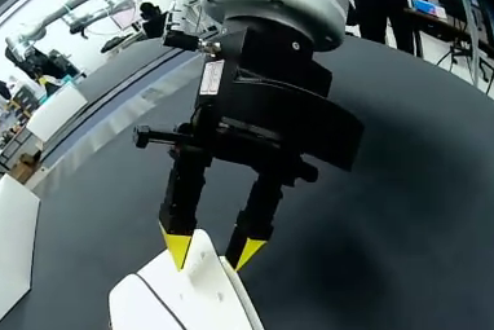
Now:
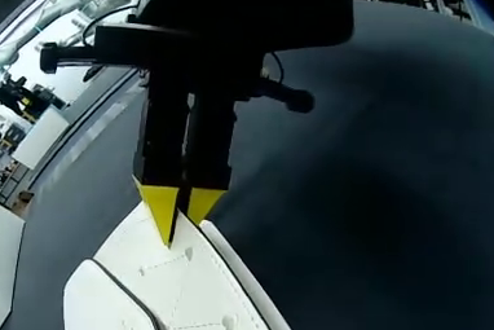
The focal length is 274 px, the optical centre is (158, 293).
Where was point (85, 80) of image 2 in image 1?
[103, 52]
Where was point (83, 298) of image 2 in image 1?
[130, 305]
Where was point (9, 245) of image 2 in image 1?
[27, 223]
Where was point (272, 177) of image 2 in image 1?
[277, 234]
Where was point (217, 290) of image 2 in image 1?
[231, 328]
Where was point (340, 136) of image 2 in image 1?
[338, 210]
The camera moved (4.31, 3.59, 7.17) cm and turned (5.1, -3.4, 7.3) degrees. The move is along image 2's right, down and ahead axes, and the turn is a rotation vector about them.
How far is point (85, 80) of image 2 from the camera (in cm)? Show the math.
Match in image 1: (103, 52)
Lens distortion: too large to triangulate
Depth by eye ≈ 371.0 cm
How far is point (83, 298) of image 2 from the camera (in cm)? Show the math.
Match in image 1: (130, 305)
Lens distortion: small
Corrected for the turn = (130, 305) rotated by (-5.1, 3.4, -7.3) degrees = (149, 332)
Shift in x = 149 - 83 = 66 px
Pixels from centre = 149 - 158 = -9 px
Depth = (focal length * move right - pixels from centre * move ahead) / shift = (274 * 4.31 - (-9) * 7.17) / 66 = (1180.94 - (-64.53)) / 66 = 1245.47 / 66 = 18.9 cm
